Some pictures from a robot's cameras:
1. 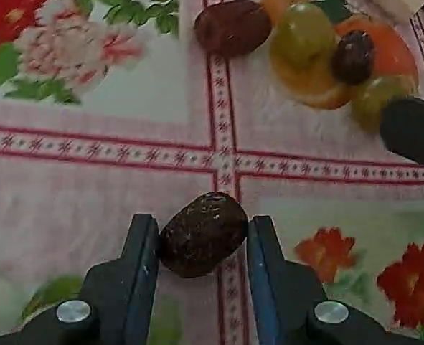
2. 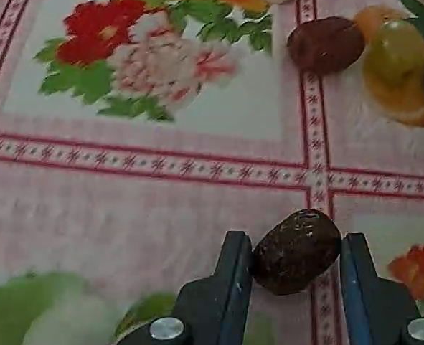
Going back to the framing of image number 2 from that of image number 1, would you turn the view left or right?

left

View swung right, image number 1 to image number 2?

no

